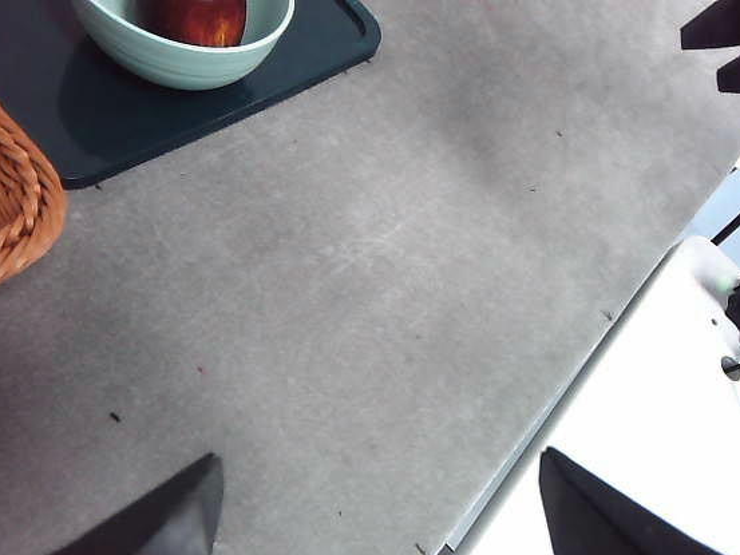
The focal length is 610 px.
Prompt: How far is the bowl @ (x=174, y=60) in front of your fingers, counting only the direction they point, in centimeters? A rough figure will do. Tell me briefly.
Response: About 23 cm.

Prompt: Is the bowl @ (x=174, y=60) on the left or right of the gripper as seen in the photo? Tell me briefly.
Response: left

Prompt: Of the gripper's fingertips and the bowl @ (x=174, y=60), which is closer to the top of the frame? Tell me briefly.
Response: The bowl @ (x=174, y=60) is closer to the top edge than the gripper's fingertips.

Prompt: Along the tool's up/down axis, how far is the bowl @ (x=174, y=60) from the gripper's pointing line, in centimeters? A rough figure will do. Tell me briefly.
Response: A correction of 9 cm up.

